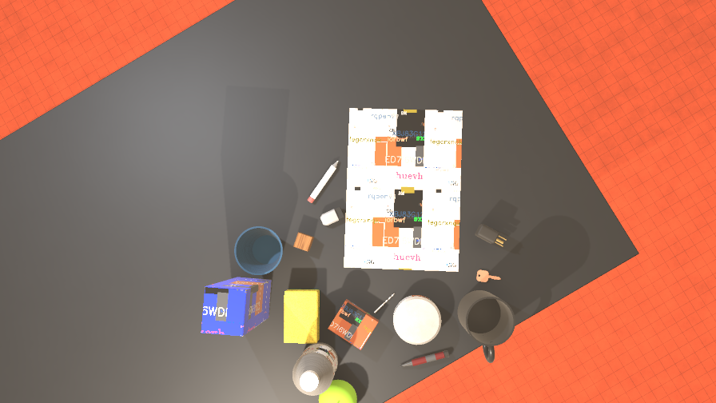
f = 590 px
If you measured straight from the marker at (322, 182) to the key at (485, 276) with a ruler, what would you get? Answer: Roughly 34.3 centimetres in a straight line.
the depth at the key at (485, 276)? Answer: It's roughly 106.9 centimetres from the lens.
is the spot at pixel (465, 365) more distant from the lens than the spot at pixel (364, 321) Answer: Yes.
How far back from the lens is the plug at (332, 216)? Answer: About 107.6 centimetres.
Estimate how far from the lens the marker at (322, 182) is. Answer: Its depth is about 108.5 centimetres.
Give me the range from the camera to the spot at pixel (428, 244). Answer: Close to 108.0 centimetres.
